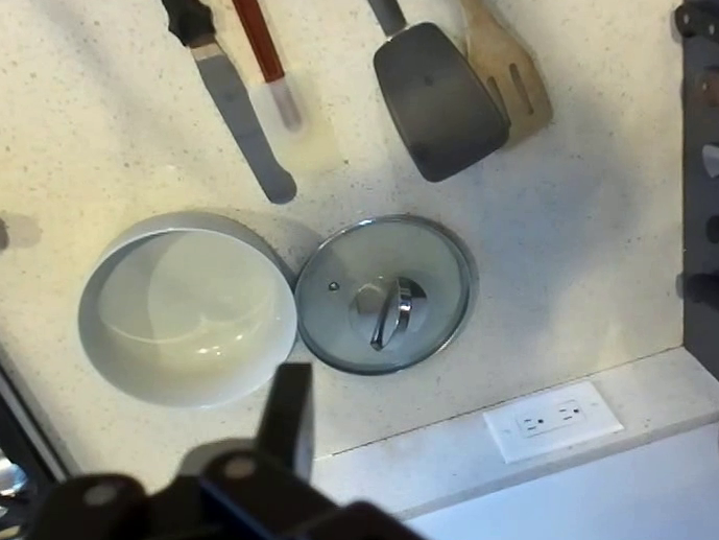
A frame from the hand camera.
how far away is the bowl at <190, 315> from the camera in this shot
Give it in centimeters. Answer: 67.9 centimeters, roughly.
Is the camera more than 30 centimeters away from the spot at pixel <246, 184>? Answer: yes
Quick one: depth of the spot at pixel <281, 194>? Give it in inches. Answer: That's 25.5 inches.
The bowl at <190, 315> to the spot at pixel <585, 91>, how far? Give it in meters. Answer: Approximately 0.395 meters.
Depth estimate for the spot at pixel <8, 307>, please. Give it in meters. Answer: 0.661 meters from the camera.
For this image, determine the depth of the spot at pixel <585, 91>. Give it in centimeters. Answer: It's 66.4 centimeters away.
